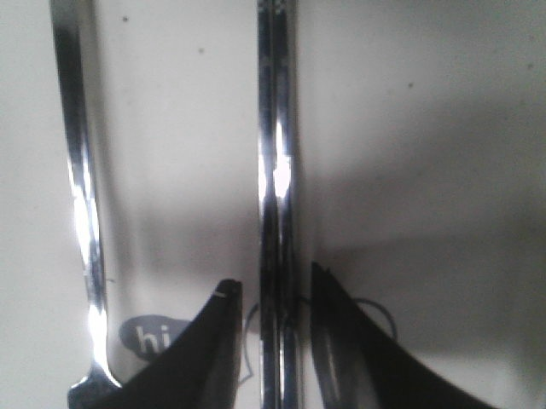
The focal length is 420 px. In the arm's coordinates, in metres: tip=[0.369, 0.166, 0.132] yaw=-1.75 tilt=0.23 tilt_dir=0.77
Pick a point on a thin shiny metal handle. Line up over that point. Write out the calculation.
Thin shiny metal handle: pixel (65, 64)
Where the gripper would land: (288, 290)
Error right in the image ~ -0.060 m
Error up in the image ~ 0.068 m
Image right, in the arm's axes = (cos(yaw), sin(yaw)) = (cos(-1.75), sin(-1.75)) = (-0.178, -0.984)
Image up, in the arm's axes = (-sin(yaw), cos(yaw)) = (0.984, -0.178)
Move = error right * image right + error up * image up = -0.060 * (-0.178, -0.984) + 0.068 * (0.984, -0.178) = (0.078, 0.047) m
Goal = tip + move = (0.369, 0.166) + (0.078, 0.047) = (0.447, 0.213) m
Length of the move = sqrt(0.078**2 + 0.047**2) = 0.091 m
Lined up before moving (within 0.02 m)? 0.091 >= 0.02, so no
